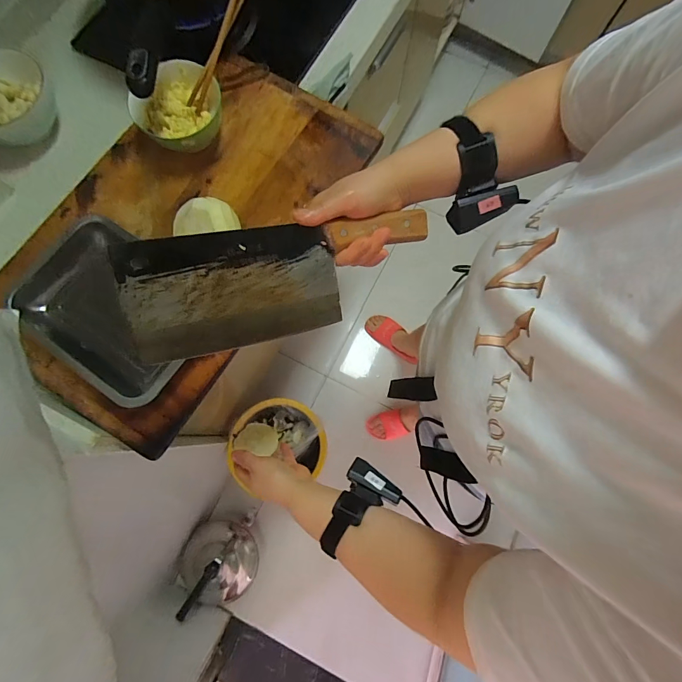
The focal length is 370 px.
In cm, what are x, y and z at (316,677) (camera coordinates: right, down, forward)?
(-7.9, 109.7, 120.1)

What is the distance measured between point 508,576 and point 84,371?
51.7 cm

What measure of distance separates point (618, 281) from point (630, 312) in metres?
0.023

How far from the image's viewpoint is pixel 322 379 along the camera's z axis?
4.476 ft

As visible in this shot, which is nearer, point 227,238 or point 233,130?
point 227,238

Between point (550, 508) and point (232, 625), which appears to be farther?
point (232, 625)

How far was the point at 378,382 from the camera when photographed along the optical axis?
1.398 m

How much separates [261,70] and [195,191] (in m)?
0.245

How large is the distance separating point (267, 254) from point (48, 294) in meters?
0.404

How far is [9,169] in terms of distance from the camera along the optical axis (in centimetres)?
64.8

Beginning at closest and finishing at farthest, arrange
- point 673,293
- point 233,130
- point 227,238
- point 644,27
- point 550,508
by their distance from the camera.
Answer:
point 673,293 → point 550,508 → point 644,27 → point 227,238 → point 233,130

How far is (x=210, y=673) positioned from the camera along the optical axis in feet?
3.478

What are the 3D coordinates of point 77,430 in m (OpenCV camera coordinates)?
(-0.336, 0.113, 0.470)

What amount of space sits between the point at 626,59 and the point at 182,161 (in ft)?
1.919

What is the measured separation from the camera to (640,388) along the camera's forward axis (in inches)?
7.41

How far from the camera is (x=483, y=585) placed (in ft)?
0.891

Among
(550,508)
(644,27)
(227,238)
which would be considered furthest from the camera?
(227,238)

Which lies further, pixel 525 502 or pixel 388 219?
pixel 388 219

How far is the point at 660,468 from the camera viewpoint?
0.175m

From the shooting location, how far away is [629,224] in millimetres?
218

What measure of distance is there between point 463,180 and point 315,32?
102.4 cm

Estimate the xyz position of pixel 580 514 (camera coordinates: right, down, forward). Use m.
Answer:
(0.130, 0.094, 0.200)

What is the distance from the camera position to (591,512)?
0.642 feet
